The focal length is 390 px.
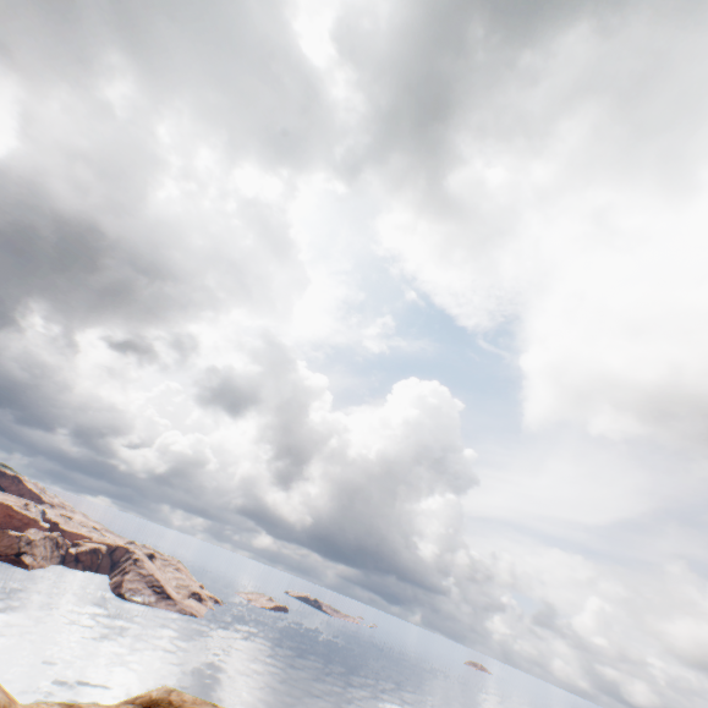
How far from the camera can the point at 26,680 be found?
6444cm

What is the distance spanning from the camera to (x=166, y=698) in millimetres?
6461

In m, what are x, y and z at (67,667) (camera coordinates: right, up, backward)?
(-51.03, -54.59, -73.16)

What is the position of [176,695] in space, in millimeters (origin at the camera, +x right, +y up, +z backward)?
(-2844, -5363, -6579)

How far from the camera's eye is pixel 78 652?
3160 inches

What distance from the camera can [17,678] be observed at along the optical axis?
6422 centimetres

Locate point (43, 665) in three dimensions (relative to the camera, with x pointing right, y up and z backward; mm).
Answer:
(-53357, -52371, -70526)

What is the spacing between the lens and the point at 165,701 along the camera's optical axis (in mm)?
6390

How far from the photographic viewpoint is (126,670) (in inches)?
3154

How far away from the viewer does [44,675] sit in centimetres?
6771

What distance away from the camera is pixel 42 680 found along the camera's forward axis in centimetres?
6605

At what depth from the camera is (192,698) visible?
6.50 meters
